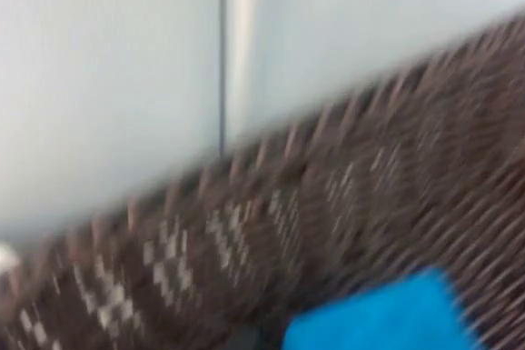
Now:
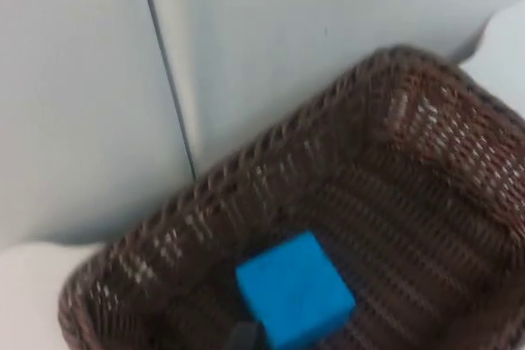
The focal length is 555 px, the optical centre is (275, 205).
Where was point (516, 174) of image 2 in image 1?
out of view
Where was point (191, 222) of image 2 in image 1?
[215, 225]
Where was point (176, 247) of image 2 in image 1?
[183, 269]
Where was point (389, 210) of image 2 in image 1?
out of view
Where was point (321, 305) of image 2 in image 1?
out of view
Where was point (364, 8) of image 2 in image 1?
out of view
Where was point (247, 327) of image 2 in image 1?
on the gripper
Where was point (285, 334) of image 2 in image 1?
out of view
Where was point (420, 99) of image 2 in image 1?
out of view
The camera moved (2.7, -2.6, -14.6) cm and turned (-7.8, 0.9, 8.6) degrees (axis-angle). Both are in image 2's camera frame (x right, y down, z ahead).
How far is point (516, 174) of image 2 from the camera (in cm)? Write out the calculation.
In image 1: out of view, so can't triangulate
Depth ≈ 35.9 cm
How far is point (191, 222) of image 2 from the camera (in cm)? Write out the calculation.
In image 1: (215, 225)
Lens distortion: small
Corrected for the turn = (215, 225) rotated by (7.8, -0.9, -8.6) degrees = (204, 159)
Shift in y = 159 - 222 = -63 px
Pixels from centre = 159 - 205 = -46 px
Depth = (focal length × move down - pixels from centre × move ahead) / shift = (555 × (-2.6) - (-46) × (-14.6)) / (-63) = (-1443 - 671.6) / (-63) = -2114.6 / (-63) = 33.6 cm
